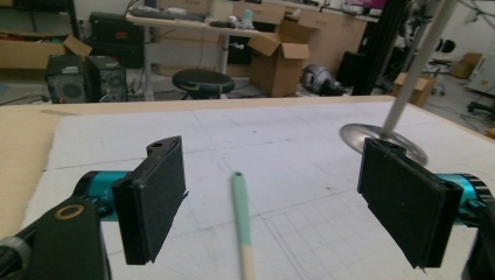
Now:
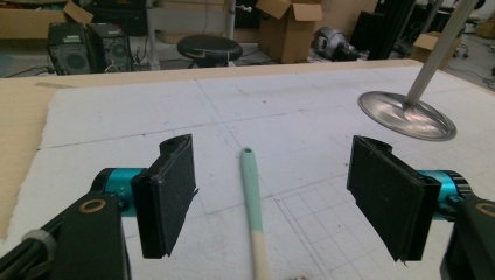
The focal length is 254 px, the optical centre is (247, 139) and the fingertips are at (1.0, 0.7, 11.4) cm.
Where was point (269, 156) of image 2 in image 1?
[257, 180]
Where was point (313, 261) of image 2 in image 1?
[296, 272]
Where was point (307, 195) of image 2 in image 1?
[292, 214]
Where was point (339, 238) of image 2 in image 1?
[320, 253]
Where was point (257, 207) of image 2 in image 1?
[246, 224]
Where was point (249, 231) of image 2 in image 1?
[238, 245]
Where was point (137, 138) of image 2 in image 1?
[136, 161]
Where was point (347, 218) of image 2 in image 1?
[327, 235]
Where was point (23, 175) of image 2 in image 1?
[30, 193]
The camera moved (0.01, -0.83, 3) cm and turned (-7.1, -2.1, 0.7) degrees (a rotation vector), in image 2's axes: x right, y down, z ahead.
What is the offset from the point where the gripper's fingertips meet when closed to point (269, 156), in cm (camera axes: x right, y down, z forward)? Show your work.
Match in image 1: (257, 180)
Lens distortion: small
With the camera's turn undone = (257, 180) rotated by (7.1, 2.1, -0.7) degrees = (266, 148)
Shift in y = 148 − 156 = -8 px, too small to triangulate
Estimated depth ≈ 28.4 cm
Right of the camera = (x − centre x) × depth / focal length = (269 − 247) × 28.4 / 254 = 2.5 cm
Down from the camera = (y − centre y) × depth / focal length = (156 − 139) × 28.4 / 254 = 1.9 cm
Offset = (right, down, depth) − fingertips = (2.5, 1.9, 28.4) − (1.0, 0.7, 11.4) = (1.5, 1.2, 17.0) cm
Between the fingers? no
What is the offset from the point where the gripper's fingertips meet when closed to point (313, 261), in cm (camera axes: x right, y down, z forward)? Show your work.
Match in image 1: (296, 272)
Lens distortion: small
With the camera's turn undone = (296, 272) rotated by (7.1, 2.1, -0.7) degrees = (304, 234)
Shift in y = 234 − 261 = -27 px
Pixels from centre = 234 − 139 = 95 px
Depth = (focal length × move down − pixels from centre × move ahead) / shift = (254 × (-0.83) − 95 × 3) / (-27) = (-210.82 − 285) / (-27) = -495.82 / (-27) = 18.4 cm
Right of the camera = (x − centre x) × depth / focal length = (313 − 247) × 18.4 / 254 = 4.8 cm
Down from the camera = (y − centre y) × depth / focal length = (261 − 139) × 18.4 / 254 = 8.8 cm
Offset = (right, down, depth) − fingertips = (4.8, 8.8, 18.4) − (1.0, 0.7, 11.4) = (3.8, 8.1, 7.0) cm
Between the fingers? no
